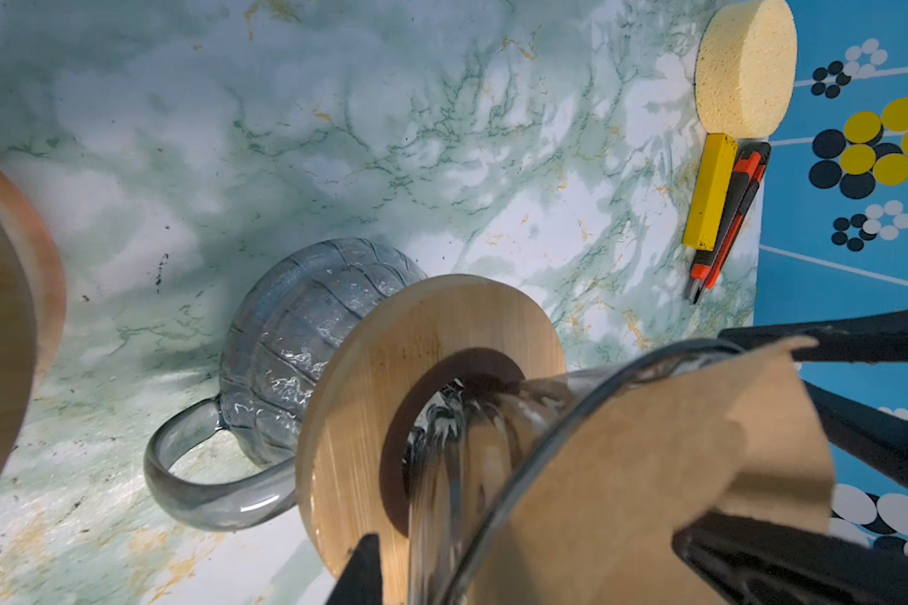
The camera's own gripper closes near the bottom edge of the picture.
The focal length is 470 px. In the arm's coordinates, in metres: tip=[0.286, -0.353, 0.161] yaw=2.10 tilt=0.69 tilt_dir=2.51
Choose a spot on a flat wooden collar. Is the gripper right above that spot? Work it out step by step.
Flat wooden collar: at (364, 408)
Where the gripper would land: (344, 465)
Offset right in the image ≈ 0.007 m
Offset up in the image ≈ 0.013 m
Image right, in the arm's axes = (cos(yaw), sin(yaw)) = (cos(2.10), sin(2.10)) = (-0.505, 0.863)
Image up, in the arm's axes = (-sin(yaw), cos(yaw)) = (-0.863, -0.505)
Move = offset right * image right + offset up * image up = 0.007 * (-0.505, 0.863) + 0.013 * (-0.863, -0.505) = (-0.015, -0.001) m
New position = tip + move = (0.286, -0.353) + (-0.015, -0.001) = (0.271, -0.354) m
Distance to move = sqrt((-0.015)^2 + (-0.001)^2) = 0.015 m
Lined up (within 0.02 m)? 0.015 < 0.02, so yes
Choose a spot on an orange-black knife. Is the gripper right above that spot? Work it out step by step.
Orange-black knife: at (733, 218)
Where the gripper would land: (344, 465)
Offset right in the image ≈ 0.425 m
Offset up in the image ≈ 0.038 m
Image right, in the arm's axes = (cos(yaw), sin(yaw)) = (cos(2.10), sin(2.10)) = (-0.505, 0.863)
Image up, in the arm's axes = (-sin(yaw), cos(yaw)) = (-0.863, -0.505)
Move = offset right * image right + offset up * image up = 0.425 * (-0.505, 0.863) + 0.038 * (-0.863, -0.505) = (-0.247, 0.348) m
New position = tip + move = (0.286, -0.353) + (-0.247, 0.348) = (0.039, -0.005) m
Distance to move = sqrt((-0.247)^2 + 0.348^2) = 0.427 m
Lined up (within 0.02 m)? 0.427 >= 0.02, so no
